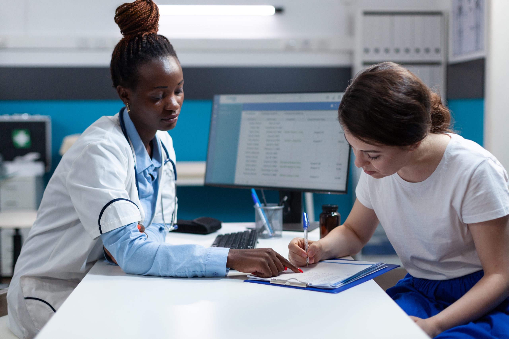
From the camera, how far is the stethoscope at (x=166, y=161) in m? 1.94 m
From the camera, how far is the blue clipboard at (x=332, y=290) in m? 1.43 m
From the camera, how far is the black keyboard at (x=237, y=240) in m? 1.86 m
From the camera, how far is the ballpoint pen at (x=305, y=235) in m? 1.61 m
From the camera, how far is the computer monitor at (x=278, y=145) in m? 2.14 m
